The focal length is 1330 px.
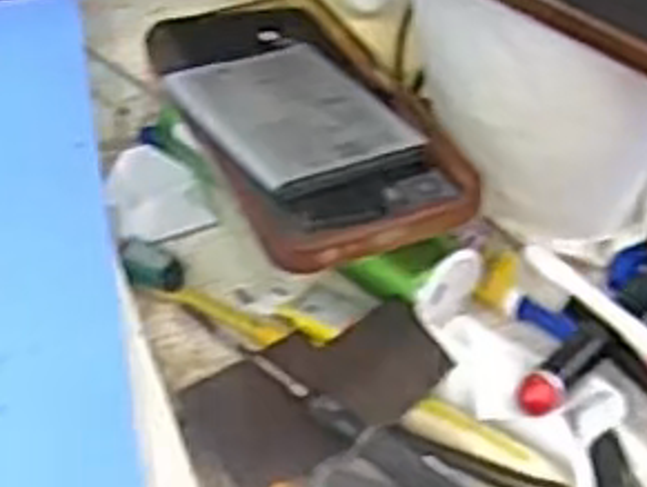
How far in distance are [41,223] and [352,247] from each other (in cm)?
12.6

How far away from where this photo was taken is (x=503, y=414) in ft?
1.453

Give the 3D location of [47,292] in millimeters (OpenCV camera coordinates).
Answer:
(-97, 17, 473)

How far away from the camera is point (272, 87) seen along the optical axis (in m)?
0.494

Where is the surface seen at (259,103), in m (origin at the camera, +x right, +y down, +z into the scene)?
(-0.023, -0.051, 0.483)

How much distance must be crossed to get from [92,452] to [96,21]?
0.892 feet

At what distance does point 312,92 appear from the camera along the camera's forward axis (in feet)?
1.613

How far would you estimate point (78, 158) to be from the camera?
0.522 meters

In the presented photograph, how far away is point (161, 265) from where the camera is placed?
1.636ft

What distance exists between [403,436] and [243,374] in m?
0.059

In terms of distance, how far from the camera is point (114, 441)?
43.3 cm

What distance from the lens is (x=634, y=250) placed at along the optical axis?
19.79 inches

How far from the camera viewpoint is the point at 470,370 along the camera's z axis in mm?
453

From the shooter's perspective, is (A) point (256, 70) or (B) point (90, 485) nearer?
(B) point (90, 485)

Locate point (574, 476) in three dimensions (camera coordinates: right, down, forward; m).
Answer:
(0.080, 0.074, 0.431)

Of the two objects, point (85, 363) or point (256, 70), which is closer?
point (85, 363)

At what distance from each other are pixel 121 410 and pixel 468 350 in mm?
119

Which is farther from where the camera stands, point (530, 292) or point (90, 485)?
point (530, 292)

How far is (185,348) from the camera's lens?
0.486 metres

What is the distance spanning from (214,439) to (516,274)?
0.120m

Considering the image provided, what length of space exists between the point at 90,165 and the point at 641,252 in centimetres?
21.4
